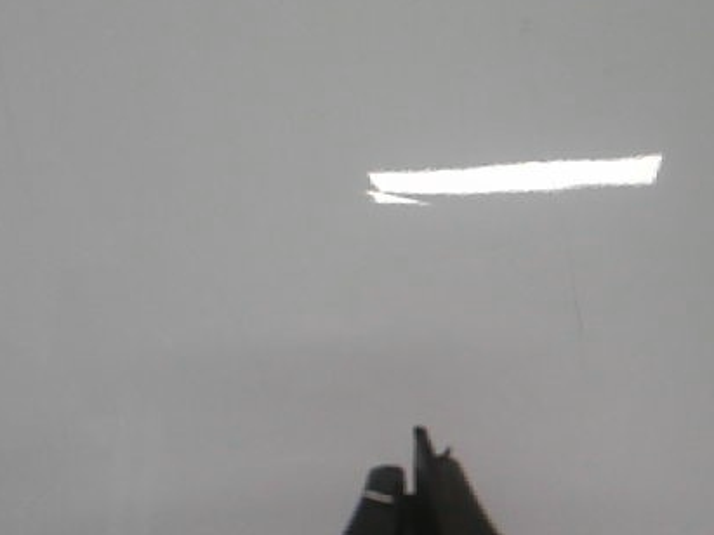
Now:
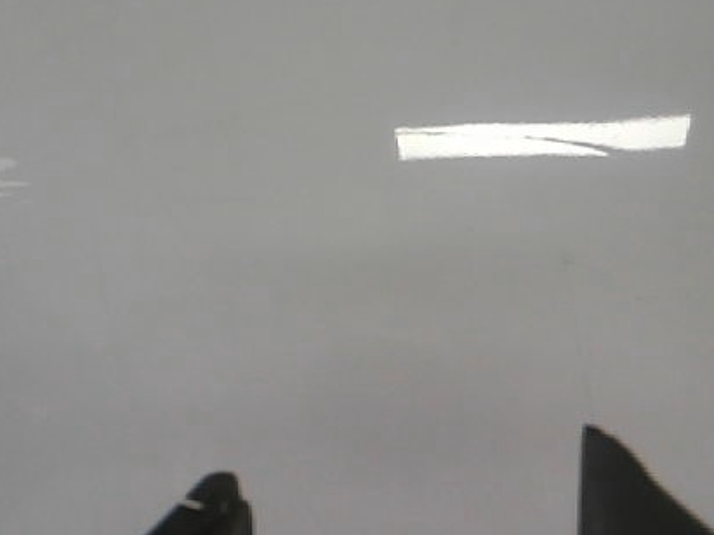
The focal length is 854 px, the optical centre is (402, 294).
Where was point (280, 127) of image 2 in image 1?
out of view
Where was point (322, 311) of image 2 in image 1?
[248, 96]
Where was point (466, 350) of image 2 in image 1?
[412, 135]
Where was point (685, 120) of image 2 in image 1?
out of view
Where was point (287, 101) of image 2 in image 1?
out of view
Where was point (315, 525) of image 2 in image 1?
[243, 347]
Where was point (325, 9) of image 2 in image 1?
out of view
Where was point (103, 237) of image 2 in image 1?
out of view
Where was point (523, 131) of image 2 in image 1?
out of view
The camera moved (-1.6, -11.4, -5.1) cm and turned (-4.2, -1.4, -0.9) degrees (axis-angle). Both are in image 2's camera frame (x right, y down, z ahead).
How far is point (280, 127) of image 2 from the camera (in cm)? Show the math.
Match in image 1: out of view, so can't triangulate
Depth by eye ≈ 38.5 cm
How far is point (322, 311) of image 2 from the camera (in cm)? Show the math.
Match in image 1: (248, 96)
Lens distortion: small
With the camera's turn undone = (248, 96) rotated by (4.2, 1.4, 0.9) degrees = (270, 27)
Shift in y = 27 - 311 = -284 px
Pixels from centre = 27 - 294 = -267 px
Depth = (focal length × move down - pixels from centre × move ahead) / shift = (854 × (-11.4) - (-267) × (-5.1)) / (-284) = (-9735.6 - 1361.7) / (-284) = -11097.3 / (-284) = 39.1 cm
